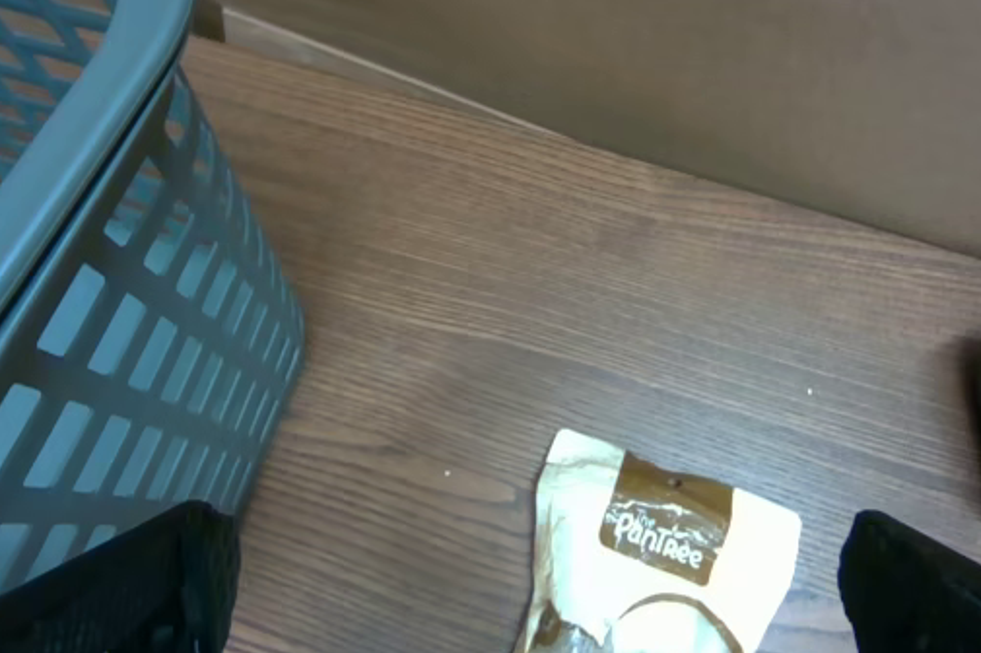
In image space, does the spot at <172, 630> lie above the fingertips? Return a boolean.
False
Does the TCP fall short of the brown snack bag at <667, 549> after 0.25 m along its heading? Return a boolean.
False
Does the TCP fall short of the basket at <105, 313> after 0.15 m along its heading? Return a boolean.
False
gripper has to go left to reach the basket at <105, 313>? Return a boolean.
True
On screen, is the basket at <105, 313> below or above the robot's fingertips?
Above
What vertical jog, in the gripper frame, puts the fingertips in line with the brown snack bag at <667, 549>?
0.203 m down
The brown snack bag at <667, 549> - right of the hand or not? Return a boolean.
True
